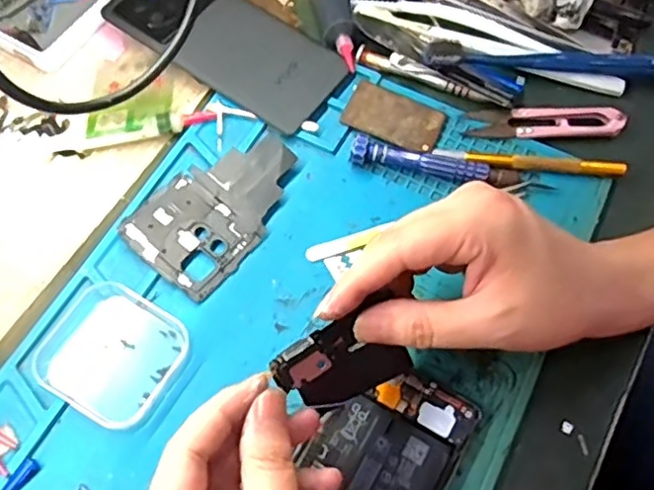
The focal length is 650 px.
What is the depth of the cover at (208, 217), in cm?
38.3
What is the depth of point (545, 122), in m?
0.41
